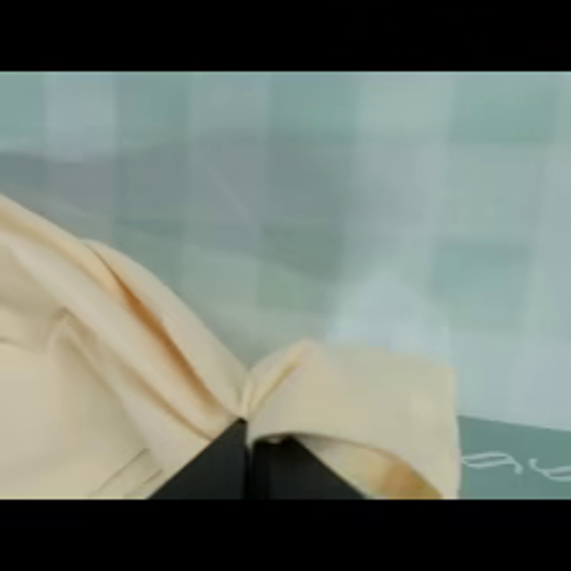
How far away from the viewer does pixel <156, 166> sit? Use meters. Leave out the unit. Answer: 0.298
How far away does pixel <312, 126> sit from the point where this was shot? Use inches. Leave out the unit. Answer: 10.7
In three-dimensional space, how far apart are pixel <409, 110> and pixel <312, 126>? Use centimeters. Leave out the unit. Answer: 4.3
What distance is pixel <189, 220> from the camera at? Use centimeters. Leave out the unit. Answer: 29.8
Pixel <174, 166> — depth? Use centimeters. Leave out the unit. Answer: 29.5
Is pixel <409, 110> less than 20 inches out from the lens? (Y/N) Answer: Y
